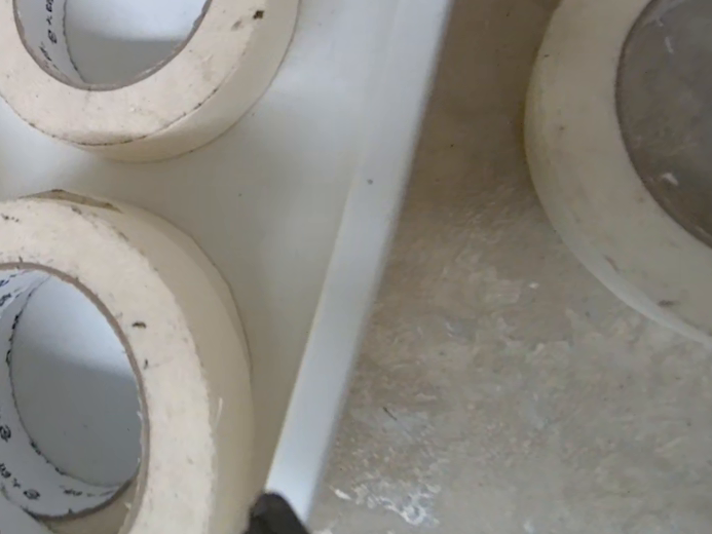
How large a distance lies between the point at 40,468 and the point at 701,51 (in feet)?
0.795

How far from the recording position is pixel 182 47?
21.4cm

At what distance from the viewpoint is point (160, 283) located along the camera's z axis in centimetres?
17.5

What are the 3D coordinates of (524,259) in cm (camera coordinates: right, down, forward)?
(4.6, -0.4, 24.1)

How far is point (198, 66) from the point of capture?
0.213m

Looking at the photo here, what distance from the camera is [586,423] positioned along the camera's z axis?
0.787ft

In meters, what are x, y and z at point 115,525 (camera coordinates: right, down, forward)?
(-0.071, 0.073, 0.210)

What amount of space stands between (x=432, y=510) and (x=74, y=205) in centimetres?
13.9

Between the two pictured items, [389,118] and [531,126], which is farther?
[531,126]

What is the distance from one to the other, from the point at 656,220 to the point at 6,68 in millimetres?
195

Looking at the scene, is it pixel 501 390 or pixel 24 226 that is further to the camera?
pixel 501 390

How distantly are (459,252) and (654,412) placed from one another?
0.060 metres

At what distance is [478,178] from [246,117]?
7.6 cm

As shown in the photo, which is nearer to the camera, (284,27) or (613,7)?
(613,7)

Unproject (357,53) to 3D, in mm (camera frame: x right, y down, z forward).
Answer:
(1, -67, 244)

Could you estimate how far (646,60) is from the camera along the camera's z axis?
0.783 feet

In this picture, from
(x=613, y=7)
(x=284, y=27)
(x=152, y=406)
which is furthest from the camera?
(x=284, y=27)

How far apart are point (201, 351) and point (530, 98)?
112 mm

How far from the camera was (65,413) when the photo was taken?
0.830 feet

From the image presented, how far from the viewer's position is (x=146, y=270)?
0.575 ft

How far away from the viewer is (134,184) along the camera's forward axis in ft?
0.831

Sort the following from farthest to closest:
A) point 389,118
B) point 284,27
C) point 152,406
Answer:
point 284,27
point 152,406
point 389,118

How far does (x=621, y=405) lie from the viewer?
0.784ft
